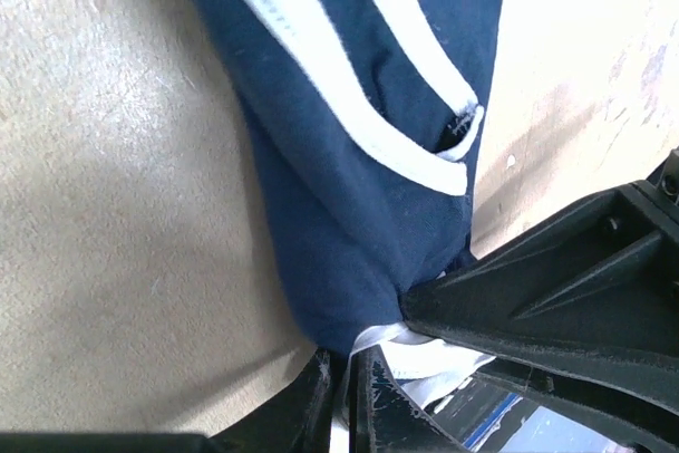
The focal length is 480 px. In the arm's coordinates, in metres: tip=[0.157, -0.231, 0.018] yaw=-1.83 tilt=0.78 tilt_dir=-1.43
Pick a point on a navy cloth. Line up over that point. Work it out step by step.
Navy cloth: at (370, 233)
Going straight down, the gripper lands at: (323, 329)
Offset right in the picture ≈ 0.006 m
Offset up in the picture ≈ 0.040 m
Picture right, in the arm's axes = (cos(yaw), sin(yaw)) = (cos(-1.83), sin(-1.83)) = (-0.256, -0.967)
Picture up, in the arm's axes = (-sin(yaw), cos(yaw)) = (0.967, -0.256)
Move = offset right × picture right + offset up × picture up = 0.006 × (-0.256, -0.967) + 0.040 × (0.967, -0.256) = (0.037, -0.016) m
Target = tip + move = (0.157, -0.231) + (0.037, -0.016) = (0.194, -0.247) m
Length of the move = √(0.037² + (-0.016)²) = 0.040 m
Lined up before moving (within 0.02 m)? 0.040 ≥ 0.02, so no
